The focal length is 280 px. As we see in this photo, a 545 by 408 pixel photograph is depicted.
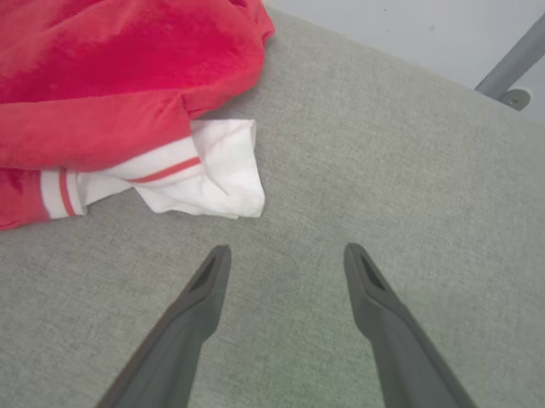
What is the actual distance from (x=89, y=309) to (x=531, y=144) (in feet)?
1.166

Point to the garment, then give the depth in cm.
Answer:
[60,68], 16.4 cm

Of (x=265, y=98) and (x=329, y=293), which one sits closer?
(x=329, y=293)

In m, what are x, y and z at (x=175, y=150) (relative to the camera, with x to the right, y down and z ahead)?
(-0.050, -0.028, 0.146)

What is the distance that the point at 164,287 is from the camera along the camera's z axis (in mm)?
153

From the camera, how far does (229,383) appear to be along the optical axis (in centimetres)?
14.3

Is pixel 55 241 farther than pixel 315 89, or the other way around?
pixel 315 89

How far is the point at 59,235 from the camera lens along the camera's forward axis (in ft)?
0.528

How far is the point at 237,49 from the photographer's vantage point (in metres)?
0.184

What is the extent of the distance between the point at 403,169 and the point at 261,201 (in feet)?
0.355

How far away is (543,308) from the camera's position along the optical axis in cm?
17.5

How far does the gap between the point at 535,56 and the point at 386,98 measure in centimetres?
34.2

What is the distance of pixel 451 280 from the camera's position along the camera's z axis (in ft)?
0.562

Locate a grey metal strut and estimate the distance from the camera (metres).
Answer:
(537,39), 0.353 metres

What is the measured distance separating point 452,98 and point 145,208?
263 millimetres

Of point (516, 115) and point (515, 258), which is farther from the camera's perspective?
point (516, 115)

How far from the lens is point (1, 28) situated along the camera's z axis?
18.4 centimetres

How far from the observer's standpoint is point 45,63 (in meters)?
0.161

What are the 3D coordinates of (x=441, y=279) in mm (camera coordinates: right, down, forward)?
(106, 47, 170)
